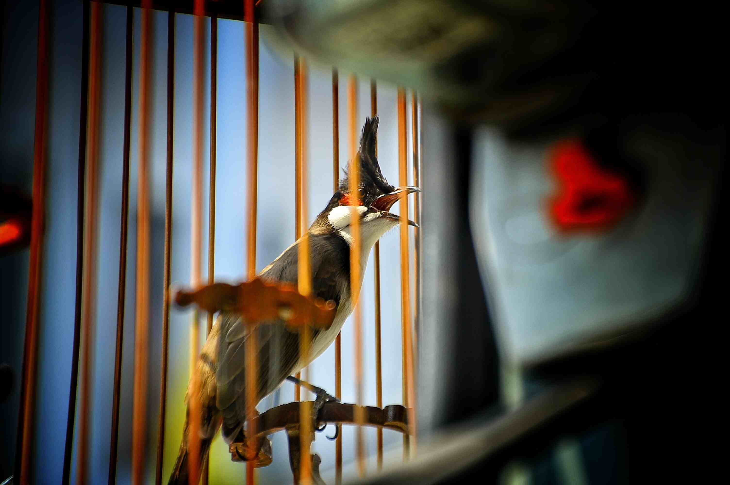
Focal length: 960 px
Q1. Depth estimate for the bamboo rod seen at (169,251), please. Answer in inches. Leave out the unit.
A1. 19.3

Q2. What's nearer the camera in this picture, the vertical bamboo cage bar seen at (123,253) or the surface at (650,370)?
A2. surface at (650,370)

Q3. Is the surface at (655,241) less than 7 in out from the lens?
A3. No

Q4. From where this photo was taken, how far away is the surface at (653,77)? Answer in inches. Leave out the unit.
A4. 16.3

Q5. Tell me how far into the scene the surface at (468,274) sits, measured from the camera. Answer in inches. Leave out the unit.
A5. 16.7

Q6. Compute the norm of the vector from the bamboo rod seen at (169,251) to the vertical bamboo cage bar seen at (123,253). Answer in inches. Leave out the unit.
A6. 0.9

